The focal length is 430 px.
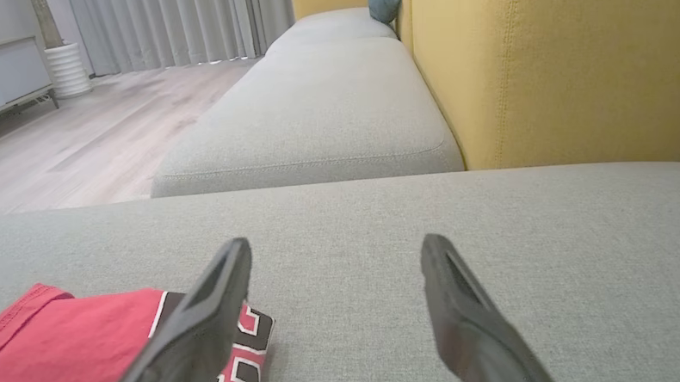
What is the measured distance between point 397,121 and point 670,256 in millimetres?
501

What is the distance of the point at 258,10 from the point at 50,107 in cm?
181.6

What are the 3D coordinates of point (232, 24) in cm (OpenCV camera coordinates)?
(-93.3, -144.2, 373.5)

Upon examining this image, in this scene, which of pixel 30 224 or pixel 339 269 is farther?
pixel 30 224

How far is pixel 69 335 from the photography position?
0.259 m

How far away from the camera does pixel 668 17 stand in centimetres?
53.2

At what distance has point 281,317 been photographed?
32.1cm

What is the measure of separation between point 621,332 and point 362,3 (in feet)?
9.109

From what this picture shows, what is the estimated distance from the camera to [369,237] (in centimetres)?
40.0

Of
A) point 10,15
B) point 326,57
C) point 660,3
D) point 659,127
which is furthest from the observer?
point 10,15

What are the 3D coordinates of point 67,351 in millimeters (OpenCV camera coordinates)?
(-169, 100, 251)

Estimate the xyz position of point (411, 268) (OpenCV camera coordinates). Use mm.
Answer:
(59, 65, 353)

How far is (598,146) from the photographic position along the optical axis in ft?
2.006

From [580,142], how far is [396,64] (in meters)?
0.670

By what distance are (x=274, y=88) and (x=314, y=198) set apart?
24.38 inches

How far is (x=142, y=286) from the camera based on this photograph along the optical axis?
14.81 inches

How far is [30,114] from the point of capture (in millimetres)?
2902

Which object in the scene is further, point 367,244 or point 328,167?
point 328,167

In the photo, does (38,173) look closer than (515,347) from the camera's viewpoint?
No

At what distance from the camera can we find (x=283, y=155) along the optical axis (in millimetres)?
731

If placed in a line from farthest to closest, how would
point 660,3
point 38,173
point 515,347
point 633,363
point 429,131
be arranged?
point 38,173 > point 429,131 > point 660,3 > point 633,363 > point 515,347

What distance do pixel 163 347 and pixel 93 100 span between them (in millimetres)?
3548

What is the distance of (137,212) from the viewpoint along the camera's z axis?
53.3cm
